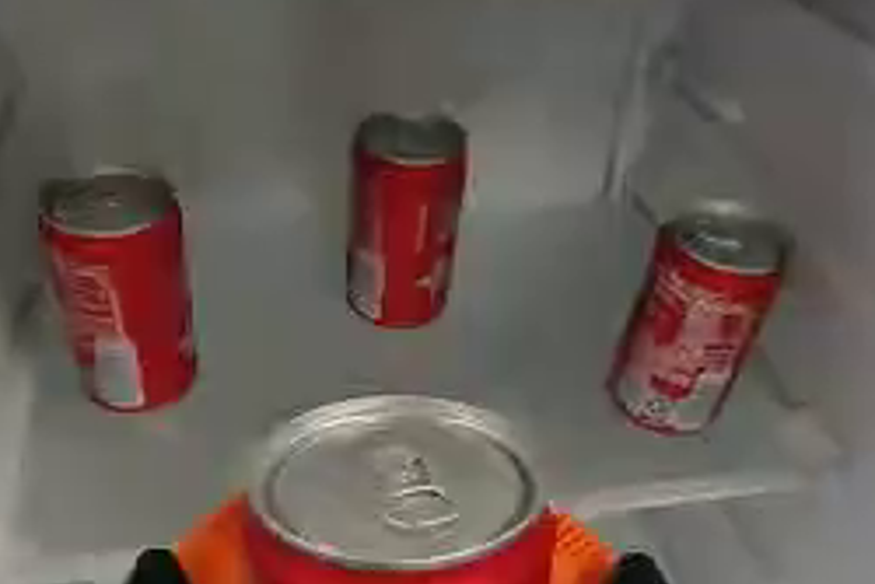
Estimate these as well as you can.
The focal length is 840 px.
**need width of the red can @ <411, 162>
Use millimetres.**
52 mm.

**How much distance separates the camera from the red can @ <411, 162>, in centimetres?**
38.7 cm.

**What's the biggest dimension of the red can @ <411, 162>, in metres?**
0.107 m.

